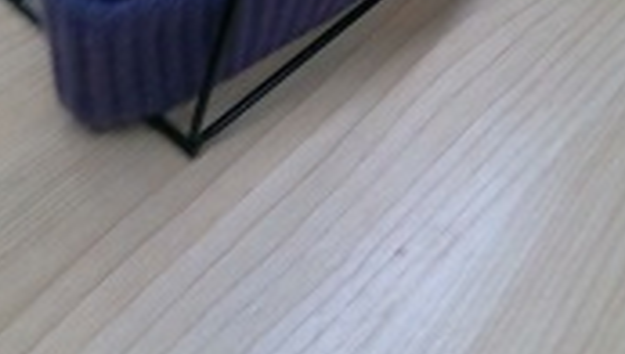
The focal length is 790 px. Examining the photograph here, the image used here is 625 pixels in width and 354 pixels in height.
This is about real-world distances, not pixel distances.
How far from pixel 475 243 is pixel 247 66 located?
0.088 metres

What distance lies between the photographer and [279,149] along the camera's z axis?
24.1cm

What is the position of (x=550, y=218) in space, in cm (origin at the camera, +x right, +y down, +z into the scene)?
(6.6, 1.2, 23.1)

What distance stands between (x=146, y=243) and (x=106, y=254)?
0.012 m

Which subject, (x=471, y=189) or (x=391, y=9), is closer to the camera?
(x=471, y=189)

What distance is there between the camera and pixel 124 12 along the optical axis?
0.647 ft

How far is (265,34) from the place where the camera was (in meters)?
0.234

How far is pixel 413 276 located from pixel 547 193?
0.048 m

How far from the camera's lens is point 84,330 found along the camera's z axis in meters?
0.207

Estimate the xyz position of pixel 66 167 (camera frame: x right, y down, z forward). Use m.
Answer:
(-0.076, -0.003, 0.235)

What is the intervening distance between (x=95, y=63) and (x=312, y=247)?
7.9 centimetres

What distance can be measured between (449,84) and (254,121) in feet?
0.207

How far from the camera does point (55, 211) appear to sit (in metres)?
0.227

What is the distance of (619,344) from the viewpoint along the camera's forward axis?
0.211 m

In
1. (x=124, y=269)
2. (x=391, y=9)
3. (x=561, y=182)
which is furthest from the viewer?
(x=391, y=9)

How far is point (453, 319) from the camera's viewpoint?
0.213 meters

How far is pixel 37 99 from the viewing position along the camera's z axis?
24.9 centimetres

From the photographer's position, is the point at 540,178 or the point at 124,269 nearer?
the point at 124,269

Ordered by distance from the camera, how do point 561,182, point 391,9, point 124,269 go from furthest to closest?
1. point 391,9
2. point 561,182
3. point 124,269

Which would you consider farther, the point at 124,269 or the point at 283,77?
the point at 283,77

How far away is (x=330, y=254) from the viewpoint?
0.729 ft

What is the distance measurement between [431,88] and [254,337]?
0.100 m

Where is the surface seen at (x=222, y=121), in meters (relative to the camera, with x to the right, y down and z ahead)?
(-0.029, -0.017, 0.243)
